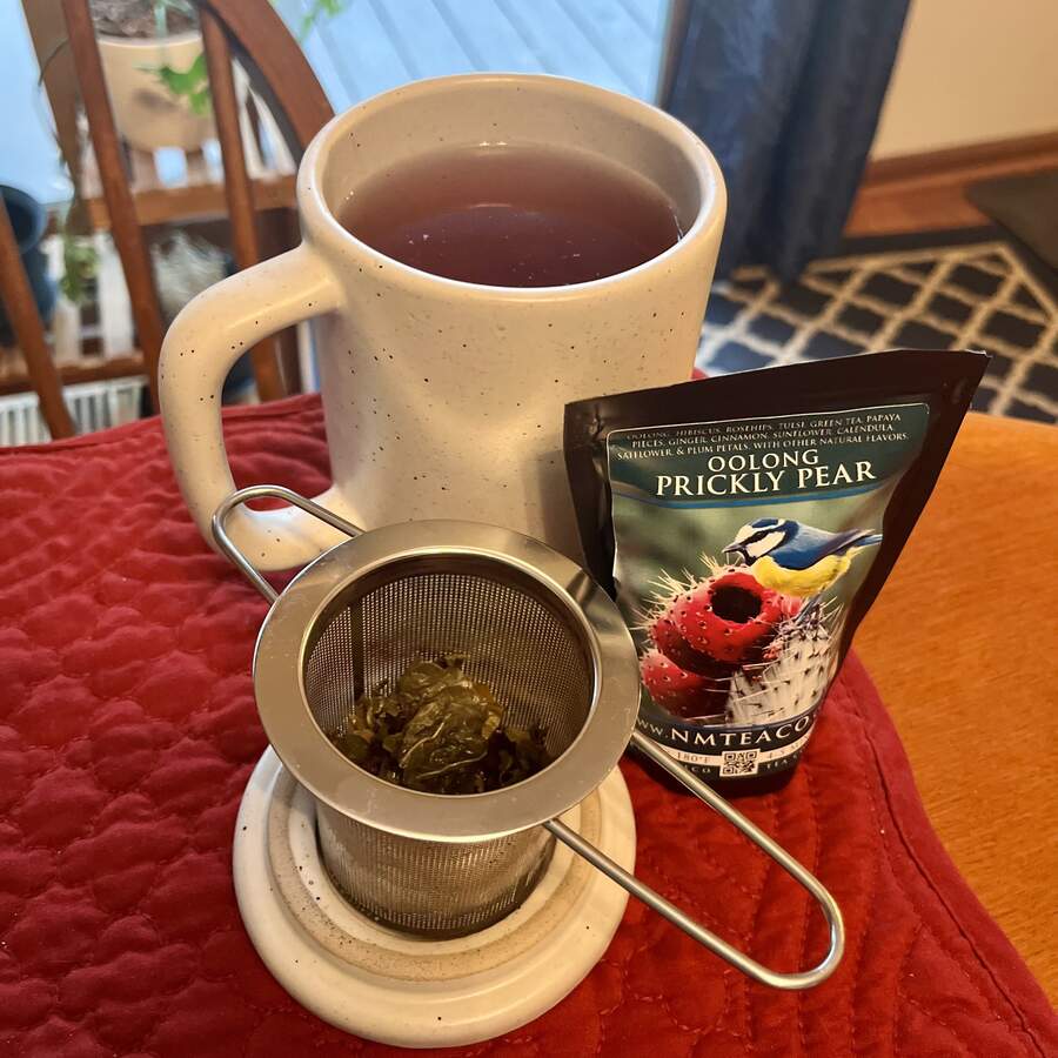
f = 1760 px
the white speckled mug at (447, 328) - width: 14.5 cm.
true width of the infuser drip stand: 8.4 cm.
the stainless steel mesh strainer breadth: 8.5 cm.
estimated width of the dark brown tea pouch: 9.8 cm.
